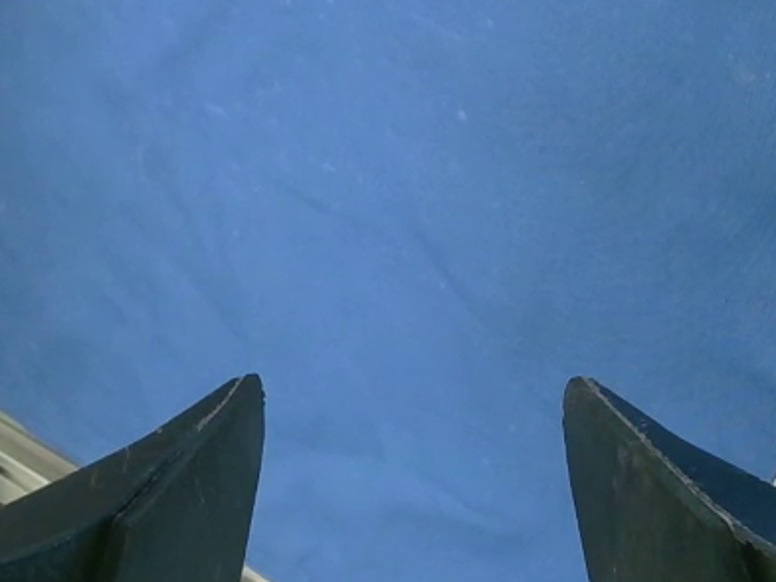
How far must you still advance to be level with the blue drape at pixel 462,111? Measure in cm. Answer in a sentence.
Counting only the direction the gripper points, the blue drape at pixel 462,111 is ahead of the jaw tips by 12.7 centimeters.
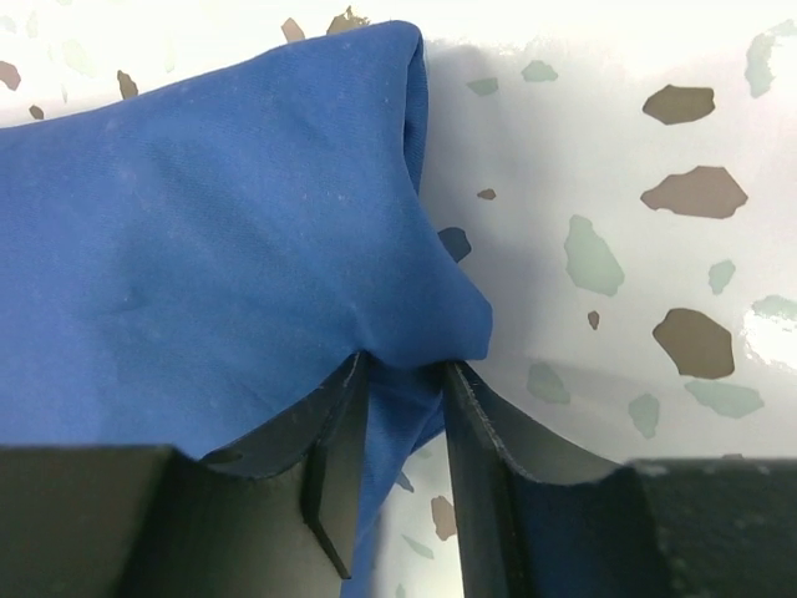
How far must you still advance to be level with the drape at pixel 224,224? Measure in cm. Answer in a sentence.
Counting only the direction the gripper points, the drape at pixel 224,224 is ahead of the jaw tips by 0.9 centimeters.
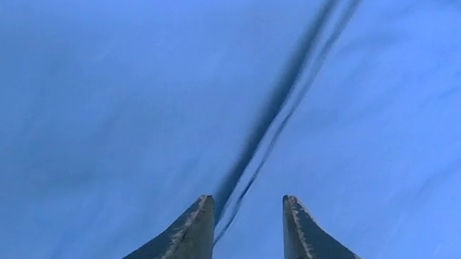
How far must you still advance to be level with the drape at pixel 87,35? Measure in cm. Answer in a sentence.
Counting only the direction the gripper points, the drape at pixel 87,35 is ahead of the jaw tips by 8.2 centimeters.
